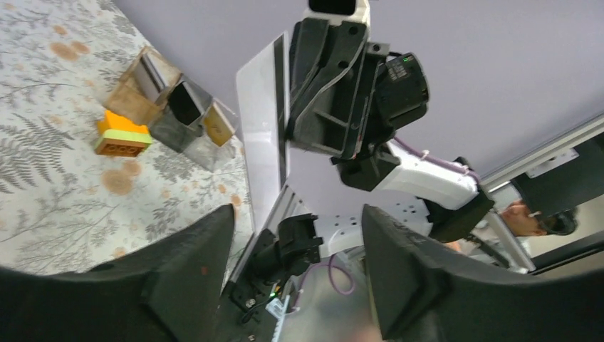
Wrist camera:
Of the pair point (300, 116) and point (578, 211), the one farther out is point (578, 211).
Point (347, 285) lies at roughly 813 mm from the camera.
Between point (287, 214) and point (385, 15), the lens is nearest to point (385, 15).
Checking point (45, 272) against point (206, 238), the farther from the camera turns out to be point (45, 272).
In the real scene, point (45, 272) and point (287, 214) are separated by 511 mm, point to point.
